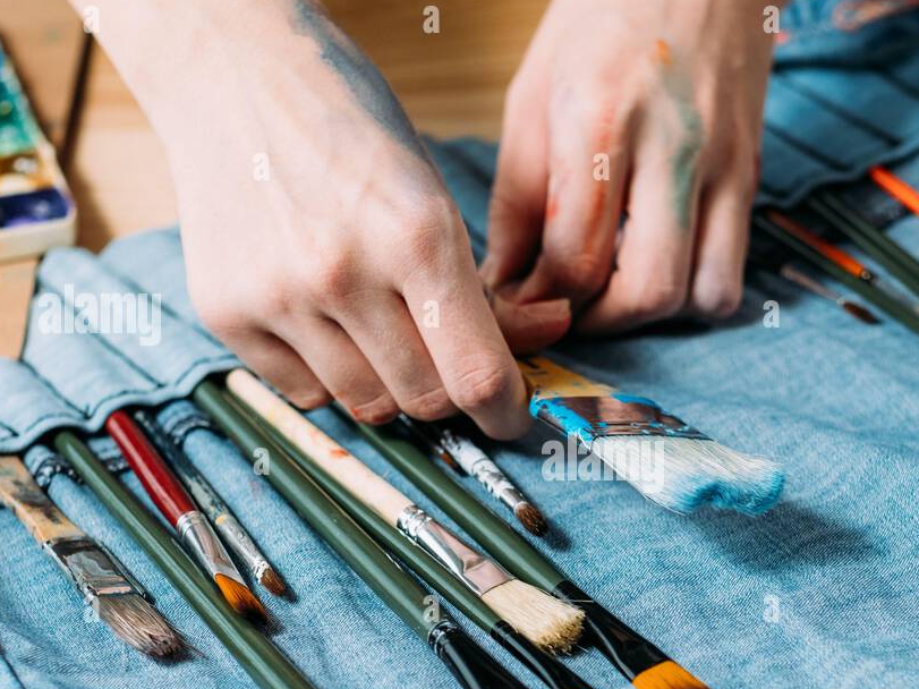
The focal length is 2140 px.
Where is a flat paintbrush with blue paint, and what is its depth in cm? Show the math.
Position in the image: (651, 443)
Opposite edges: (520, 369), (771, 504)
Apparent size = √((771 − 520)² + (504 − 369)²) = 285 px
Physical size ≈ 7.8 cm
Depth = focal length × physical size ÷ apparent size = 2140 × 7.8 ÷ 285 = 58.6 cm
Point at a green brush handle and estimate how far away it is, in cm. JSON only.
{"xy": [223, 617], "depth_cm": 56.4}
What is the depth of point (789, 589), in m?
0.576
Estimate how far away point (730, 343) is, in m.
0.696
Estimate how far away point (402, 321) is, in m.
0.614
